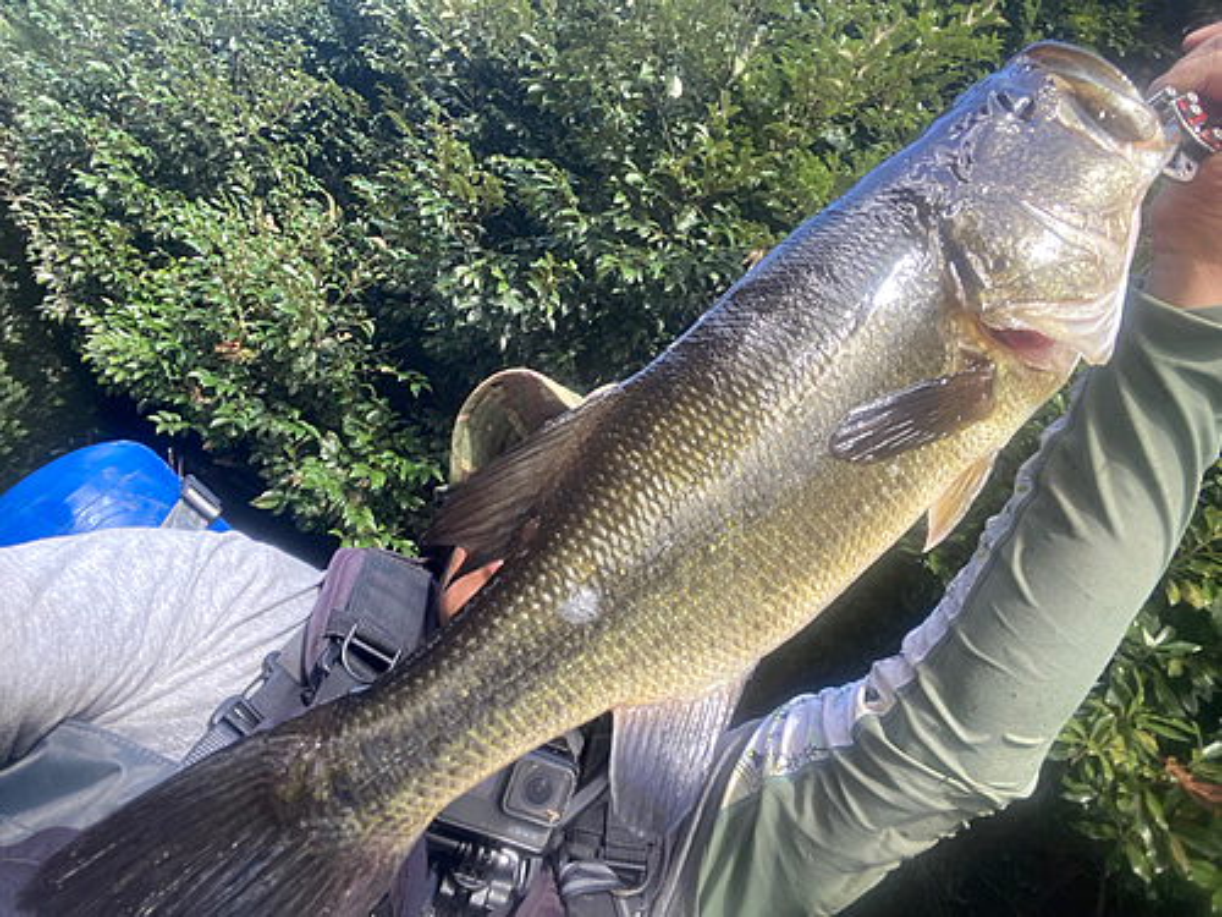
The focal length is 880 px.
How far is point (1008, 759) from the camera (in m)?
0.35
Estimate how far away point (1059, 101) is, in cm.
34.3
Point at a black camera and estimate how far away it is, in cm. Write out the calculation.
Position in the image: (516, 803)
Opposite edges: (433, 832), (575, 773)
Apparent size = sqrt((575 - 433)^2 + (832 - 773)^2) = 154 px
Actual size ≈ 6.8 cm
Distance = focal length * actual size / apparent size = 880 * 6.8 / 154 = 38.9 cm
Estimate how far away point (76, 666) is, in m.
0.38
